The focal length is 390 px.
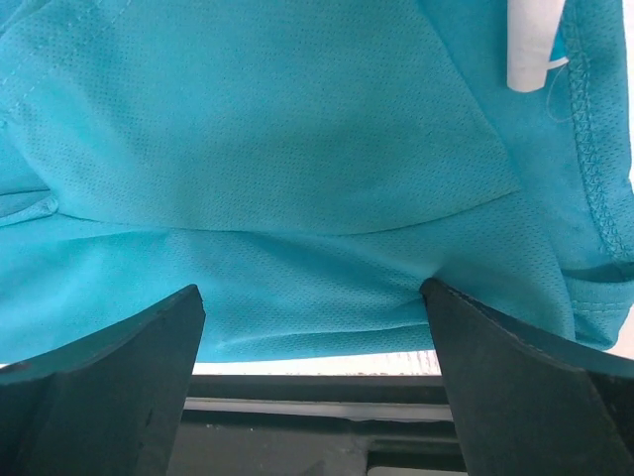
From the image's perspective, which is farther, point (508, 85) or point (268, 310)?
point (268, 310)

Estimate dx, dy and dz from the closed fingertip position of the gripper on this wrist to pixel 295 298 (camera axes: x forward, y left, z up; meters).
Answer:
(0.022, 0.010, -0.005)

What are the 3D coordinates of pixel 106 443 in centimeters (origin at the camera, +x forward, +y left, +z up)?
(7.9, 4.5, -4.1)

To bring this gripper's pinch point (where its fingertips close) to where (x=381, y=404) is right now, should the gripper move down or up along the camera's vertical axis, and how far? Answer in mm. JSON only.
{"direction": "down", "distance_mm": 65}

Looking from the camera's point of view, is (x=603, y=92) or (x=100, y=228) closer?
(x=603, y=92)

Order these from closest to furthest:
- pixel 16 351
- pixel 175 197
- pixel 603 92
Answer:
pixel 603 92
pixel 175 197
pixel 16 351

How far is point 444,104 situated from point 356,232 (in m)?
0.059

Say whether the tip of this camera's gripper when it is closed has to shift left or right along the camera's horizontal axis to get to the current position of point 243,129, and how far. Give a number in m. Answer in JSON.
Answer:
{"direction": "left", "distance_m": 0.030}

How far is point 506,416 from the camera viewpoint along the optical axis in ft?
0.284

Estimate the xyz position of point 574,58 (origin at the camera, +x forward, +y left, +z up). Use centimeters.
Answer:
(12.7, -8.4, 6.4)

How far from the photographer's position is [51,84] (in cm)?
15.8

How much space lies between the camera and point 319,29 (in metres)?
0.134

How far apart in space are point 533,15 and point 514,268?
0.284 ft

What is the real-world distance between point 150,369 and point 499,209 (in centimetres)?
13.2

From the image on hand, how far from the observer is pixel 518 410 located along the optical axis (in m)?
0.081

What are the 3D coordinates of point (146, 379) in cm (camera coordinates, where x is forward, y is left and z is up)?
(9.7, 4.5, -3.3)

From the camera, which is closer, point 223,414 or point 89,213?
point 89,213

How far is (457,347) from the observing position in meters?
0.116

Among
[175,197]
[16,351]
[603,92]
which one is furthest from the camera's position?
[16,351]

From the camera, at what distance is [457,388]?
117 millimetres

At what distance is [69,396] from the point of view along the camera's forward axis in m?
0.068

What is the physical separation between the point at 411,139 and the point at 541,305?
82 mm

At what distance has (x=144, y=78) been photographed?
6.07 inches

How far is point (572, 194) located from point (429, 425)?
134mm

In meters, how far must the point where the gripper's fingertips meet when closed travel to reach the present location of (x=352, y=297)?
0.021

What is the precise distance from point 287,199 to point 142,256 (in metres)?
0.087

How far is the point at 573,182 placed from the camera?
14.5cm
